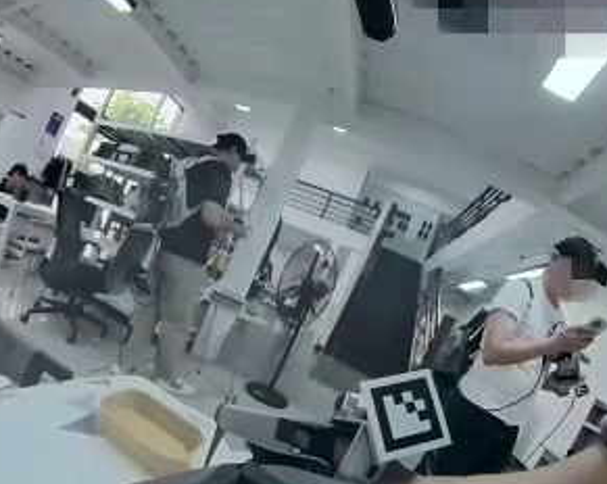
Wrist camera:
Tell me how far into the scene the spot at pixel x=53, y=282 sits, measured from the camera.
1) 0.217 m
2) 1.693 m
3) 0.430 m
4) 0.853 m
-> 2)
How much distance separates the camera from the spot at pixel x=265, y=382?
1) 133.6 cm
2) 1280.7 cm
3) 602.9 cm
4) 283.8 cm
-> 4)
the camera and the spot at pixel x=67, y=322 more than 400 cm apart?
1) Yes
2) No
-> 2)
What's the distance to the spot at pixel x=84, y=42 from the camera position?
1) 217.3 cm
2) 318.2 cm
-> 2)
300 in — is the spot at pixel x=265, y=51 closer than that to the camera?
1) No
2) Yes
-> 2)
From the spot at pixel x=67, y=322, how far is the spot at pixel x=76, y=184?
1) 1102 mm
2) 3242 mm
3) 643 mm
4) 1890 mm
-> 1)
